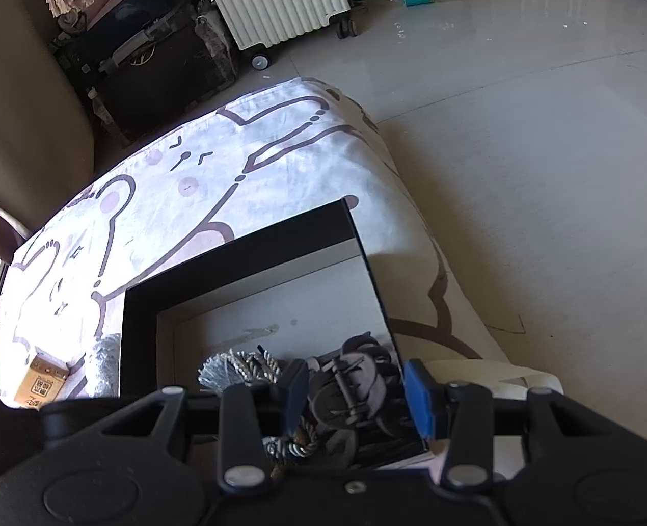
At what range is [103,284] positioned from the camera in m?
0.42

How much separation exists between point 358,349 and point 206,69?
983mm

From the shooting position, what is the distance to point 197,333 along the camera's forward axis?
0.32 meters

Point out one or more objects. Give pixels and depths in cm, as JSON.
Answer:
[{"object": "small brown carton", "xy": [40, 381], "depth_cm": 32.8}, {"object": "box", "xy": [248, 252], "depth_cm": 28.2}]

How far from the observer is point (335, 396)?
0.21m

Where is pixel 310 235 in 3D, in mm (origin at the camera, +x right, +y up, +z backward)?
(-10, 20, -283)

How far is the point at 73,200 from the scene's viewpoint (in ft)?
1.89

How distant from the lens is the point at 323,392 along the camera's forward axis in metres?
0.21

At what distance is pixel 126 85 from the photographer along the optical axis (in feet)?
2.88

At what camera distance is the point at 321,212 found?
0.27 metres

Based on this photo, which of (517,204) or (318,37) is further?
(318,37)

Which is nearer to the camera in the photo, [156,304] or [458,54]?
[156,304]

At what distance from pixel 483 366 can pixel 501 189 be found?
1.185ft

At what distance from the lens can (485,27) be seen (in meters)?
0.80

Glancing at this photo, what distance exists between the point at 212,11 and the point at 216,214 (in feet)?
2.71

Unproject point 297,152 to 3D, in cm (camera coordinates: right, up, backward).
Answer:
(-3.1, 12.4, -41.6)

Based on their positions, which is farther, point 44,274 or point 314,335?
point 44,274

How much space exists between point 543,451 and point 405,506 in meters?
0.03
